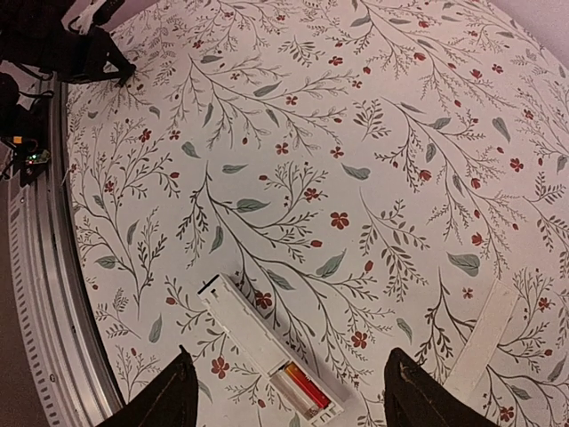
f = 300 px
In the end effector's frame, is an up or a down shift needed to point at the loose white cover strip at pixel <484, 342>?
In the gripper's frame, pointing straight at the loose white cover strip at pixel <484, 342> requires the gripper to move down.
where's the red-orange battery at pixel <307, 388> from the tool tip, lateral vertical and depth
Relative to the gripper's fingertips, the red-orange battery at pixel <307, 388> is positioned 1.5 centimetres right, 12.0 centimetres down and 6.5 centimetres forward.
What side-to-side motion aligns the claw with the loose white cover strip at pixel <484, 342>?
The side-to-side move that centers the gripper on the loose white cover strip at pixel <484, 342> is 16.9 centimetres right.
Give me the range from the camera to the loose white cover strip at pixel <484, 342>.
In camera coordinates, the loose white cover strip at pixel <484, 342> has a depth of 20.4 centimetres.
